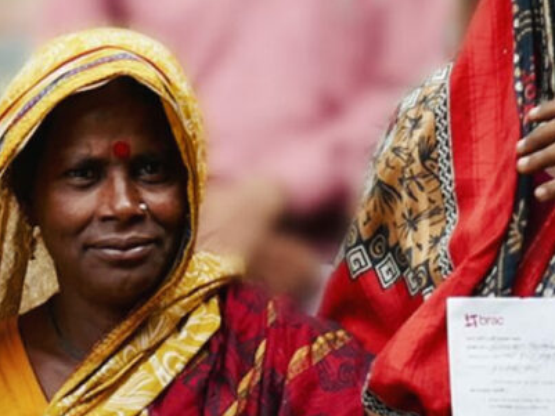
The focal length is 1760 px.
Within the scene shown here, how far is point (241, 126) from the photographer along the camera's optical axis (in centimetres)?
391

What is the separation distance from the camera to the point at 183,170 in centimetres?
311

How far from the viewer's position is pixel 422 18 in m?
4.07

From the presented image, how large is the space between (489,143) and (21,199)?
0.86 meters

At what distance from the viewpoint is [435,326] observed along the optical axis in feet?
9.65

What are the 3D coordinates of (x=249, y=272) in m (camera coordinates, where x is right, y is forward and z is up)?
(-0.06, 3.57, -0.13)

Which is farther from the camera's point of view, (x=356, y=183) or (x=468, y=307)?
(x=356, y=183)

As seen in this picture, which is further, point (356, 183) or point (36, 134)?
point (356, 183)

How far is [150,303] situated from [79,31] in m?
0.51

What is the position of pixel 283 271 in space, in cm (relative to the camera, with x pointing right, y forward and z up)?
(1, 386, -14)

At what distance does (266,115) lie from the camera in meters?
3.91

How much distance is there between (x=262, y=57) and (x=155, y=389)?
1.11 m

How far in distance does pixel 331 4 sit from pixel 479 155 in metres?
0.98

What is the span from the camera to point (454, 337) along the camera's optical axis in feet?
9.21

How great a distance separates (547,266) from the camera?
296cm

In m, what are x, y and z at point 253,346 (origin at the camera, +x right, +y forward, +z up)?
(-0.04, 3.11, -0.24)

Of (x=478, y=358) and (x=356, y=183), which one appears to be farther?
(x=356, y=183)

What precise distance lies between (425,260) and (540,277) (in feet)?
0.73

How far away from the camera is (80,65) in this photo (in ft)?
9.86

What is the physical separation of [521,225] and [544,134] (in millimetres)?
180

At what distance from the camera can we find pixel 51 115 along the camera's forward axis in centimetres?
309
